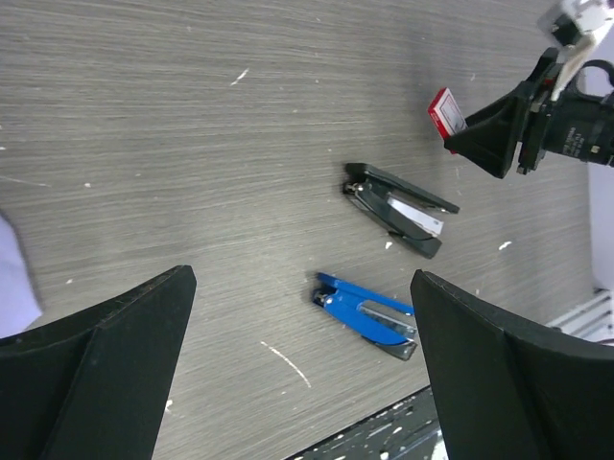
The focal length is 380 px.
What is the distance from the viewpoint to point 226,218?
0.338 metres

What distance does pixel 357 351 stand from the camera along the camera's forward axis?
41.9 centimetres

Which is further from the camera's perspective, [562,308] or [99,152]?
[562,308]

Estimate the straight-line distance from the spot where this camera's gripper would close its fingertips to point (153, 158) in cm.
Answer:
21.2

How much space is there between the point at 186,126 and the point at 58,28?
0.109 m

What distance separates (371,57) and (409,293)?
0.279 m

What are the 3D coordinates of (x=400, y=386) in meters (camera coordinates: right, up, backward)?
(0.113, -0.189, -0.455)

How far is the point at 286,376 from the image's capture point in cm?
37.3

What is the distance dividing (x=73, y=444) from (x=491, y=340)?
0.301 ft

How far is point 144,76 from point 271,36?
0.127m

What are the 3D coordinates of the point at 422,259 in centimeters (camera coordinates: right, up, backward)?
(14.4, -3.5, -46.8)

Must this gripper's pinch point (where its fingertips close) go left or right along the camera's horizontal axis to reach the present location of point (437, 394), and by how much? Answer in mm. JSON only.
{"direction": "right", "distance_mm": 44}

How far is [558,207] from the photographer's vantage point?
2.102 feet

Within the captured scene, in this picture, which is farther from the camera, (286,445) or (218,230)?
(286,445)

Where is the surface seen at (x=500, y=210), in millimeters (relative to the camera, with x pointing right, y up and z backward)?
(285, 31, -552)

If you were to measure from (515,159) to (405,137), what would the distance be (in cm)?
22.3

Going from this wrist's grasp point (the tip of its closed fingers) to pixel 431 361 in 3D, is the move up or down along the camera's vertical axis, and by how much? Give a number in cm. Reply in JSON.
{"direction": "down", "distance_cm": 2.6}

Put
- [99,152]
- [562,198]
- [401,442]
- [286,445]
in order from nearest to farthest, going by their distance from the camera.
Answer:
1. [99,152]
2. [286,445]
3. [401,442]
4. [562,198]

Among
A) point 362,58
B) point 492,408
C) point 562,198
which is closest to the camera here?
point 492,408

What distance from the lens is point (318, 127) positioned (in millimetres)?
386

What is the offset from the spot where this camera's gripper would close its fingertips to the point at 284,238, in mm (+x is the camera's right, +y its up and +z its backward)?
(-20, 10, -219)

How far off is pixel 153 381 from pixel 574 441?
102 mm

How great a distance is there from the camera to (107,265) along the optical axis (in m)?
0.289

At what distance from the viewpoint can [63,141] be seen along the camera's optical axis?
27.2 centimetres

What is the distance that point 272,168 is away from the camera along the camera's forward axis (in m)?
0.360

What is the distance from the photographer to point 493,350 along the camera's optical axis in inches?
3.31
